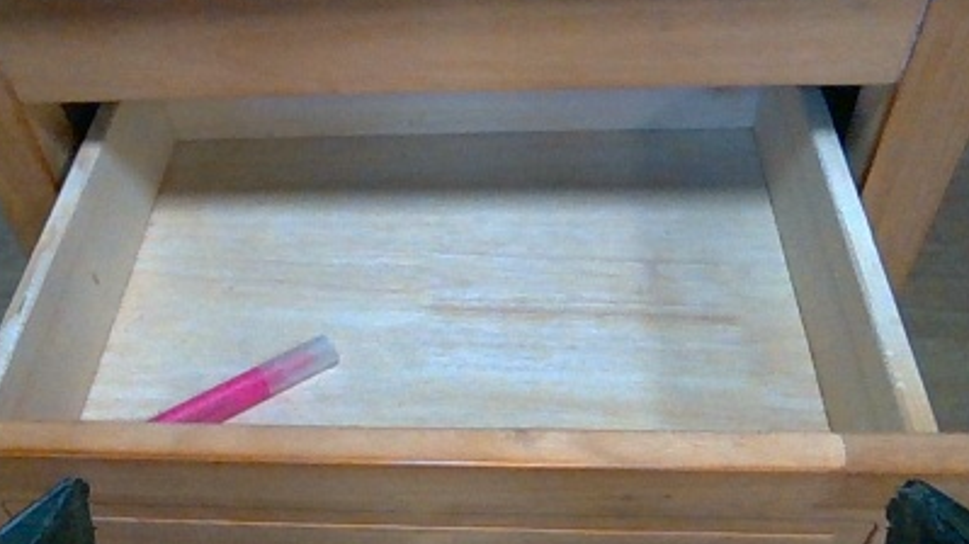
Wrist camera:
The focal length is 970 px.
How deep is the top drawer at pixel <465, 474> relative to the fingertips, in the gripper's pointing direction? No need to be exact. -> Approximately 6 inches
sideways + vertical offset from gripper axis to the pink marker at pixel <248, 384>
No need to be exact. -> Left 3 inches; down 7 inches
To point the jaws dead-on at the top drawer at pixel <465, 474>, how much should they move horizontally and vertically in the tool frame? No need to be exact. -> Right 1 inch; down 5 inches
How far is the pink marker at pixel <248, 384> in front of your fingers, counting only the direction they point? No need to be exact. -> Approximately 11 inches
